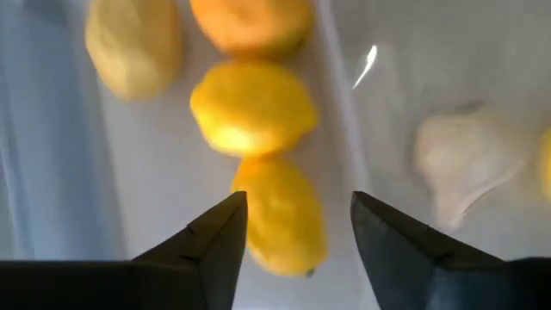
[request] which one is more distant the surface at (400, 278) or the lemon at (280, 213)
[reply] The lemon at (280, 213).
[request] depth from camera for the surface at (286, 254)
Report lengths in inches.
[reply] Approx. 5.3 inches.
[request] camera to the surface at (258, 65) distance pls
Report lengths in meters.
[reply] Approx. 0.137 meters.
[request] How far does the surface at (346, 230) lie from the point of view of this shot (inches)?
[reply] Approx. 6.8 inches.
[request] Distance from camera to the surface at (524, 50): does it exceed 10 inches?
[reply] No.
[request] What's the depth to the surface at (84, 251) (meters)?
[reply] Approx. 0.209 meters.
